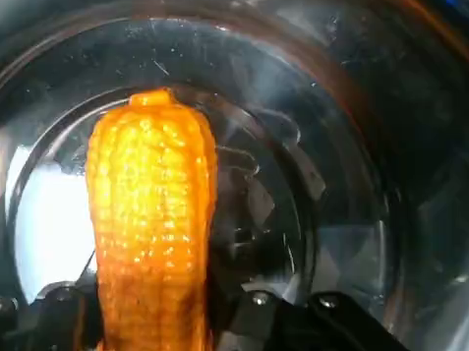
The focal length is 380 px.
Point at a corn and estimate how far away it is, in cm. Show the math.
Position in the image: (151, 156)
Edge pixels: (93, 225), (208, 225)
Span in pixels = 208 - 93 = 115 px
Actual span ≈ 3.6 cm
Distance from the camera = focal length · actual span / span in pixels = 380 · 3.6 / 115 = 11.9 cm
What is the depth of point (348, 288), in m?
0.157
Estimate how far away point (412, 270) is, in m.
0.147
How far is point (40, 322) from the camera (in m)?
0.093
